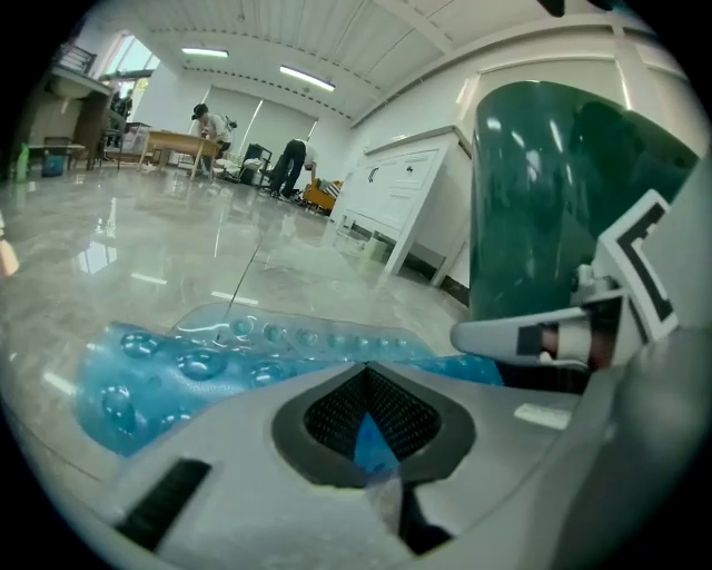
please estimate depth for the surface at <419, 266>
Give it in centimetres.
121.8 cm
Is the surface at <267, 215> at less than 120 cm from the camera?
yes
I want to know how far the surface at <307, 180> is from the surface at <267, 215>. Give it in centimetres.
397.5 cm
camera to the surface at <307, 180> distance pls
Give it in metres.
3.987 m
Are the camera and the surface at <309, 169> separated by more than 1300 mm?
yes
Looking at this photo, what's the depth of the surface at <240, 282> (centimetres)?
24.6 cm
